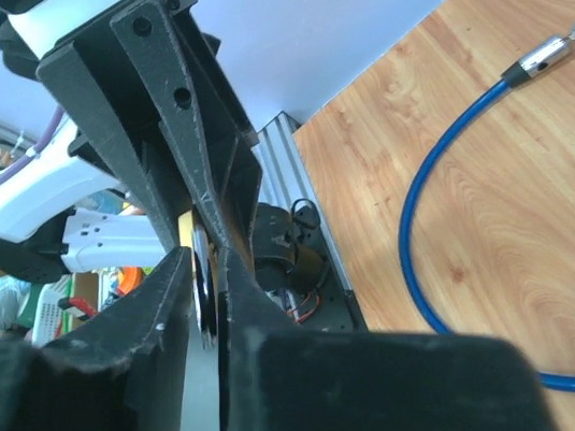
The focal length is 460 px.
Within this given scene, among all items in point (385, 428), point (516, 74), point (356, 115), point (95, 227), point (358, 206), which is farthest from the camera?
point (356, 115)

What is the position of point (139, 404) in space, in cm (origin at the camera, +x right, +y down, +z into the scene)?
(-2.2, 2.8, 6.5)

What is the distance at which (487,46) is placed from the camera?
583 millimetres

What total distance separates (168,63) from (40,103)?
1.952 ft

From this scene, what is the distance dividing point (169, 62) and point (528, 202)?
1.372 ft

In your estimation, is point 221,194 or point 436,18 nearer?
point 221,194

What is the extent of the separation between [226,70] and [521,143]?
1.370 feet

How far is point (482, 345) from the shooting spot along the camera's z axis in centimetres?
3.6

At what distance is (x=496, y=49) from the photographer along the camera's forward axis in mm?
572

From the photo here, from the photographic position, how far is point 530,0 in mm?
567

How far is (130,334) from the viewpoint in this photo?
75mm

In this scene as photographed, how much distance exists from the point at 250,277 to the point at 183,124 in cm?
9.7

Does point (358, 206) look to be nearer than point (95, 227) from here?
No

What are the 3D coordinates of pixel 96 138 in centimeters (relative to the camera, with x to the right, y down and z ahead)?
(-8.2, -3.3, 18.8)

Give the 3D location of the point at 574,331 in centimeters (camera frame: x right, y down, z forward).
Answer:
(23.7, 9.6, 42.7)

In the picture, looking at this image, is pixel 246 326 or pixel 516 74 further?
pixel 516 74

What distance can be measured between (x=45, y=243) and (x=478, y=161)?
48.0 centimetres

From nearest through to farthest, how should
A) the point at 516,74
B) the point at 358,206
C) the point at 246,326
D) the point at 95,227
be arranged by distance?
the point at 246,326 < the point at 95,227 < the point at 516,74 < the point at 358,206

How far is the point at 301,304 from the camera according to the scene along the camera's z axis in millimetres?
609

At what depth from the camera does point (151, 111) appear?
0.670ft

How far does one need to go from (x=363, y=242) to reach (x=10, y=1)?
0.485 metres

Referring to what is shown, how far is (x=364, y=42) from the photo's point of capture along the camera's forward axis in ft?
2.404

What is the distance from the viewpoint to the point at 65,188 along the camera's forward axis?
1.256 feet
